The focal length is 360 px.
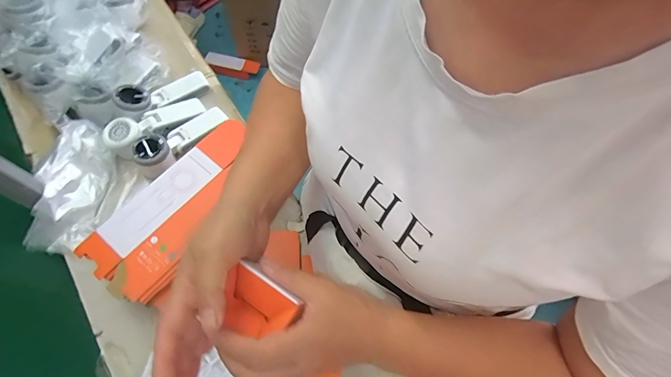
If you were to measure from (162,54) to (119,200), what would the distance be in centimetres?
29.8

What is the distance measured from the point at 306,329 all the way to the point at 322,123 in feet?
0.502

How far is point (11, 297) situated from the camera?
27.68 inches

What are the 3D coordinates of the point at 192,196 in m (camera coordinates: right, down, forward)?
(-0.204, 0.011, 0.521)

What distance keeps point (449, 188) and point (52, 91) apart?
651mm

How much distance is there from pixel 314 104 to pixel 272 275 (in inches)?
5.50

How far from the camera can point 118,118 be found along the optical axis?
616mm

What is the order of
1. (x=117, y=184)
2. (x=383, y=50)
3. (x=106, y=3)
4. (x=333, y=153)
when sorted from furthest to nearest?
(x=106, y=3) → (x=117, y=184) → (x=333, y=153) → (x=383, y=50)

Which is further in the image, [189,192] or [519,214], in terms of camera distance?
[189,192]

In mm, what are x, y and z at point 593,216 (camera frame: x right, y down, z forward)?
(124, 13, 173)

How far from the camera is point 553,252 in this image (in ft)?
0.621

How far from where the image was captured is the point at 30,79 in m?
0.573

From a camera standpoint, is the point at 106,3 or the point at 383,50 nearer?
the point at 383,50

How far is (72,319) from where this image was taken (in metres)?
0.803

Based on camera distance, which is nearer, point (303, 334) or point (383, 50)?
point (383, 50)

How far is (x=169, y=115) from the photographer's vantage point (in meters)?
0.633

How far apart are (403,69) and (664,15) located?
11.3 cm

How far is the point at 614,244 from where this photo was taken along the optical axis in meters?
0.173

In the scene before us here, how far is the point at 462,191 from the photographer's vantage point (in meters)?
0.202

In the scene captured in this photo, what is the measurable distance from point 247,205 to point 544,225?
22.0 centimetres

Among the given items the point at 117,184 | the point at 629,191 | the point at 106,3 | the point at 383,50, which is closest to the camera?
the point at 629,191

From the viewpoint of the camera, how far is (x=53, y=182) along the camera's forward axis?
536 millimetres

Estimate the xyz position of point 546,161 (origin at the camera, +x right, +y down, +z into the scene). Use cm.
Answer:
(10.2, -1.3, 17.4)
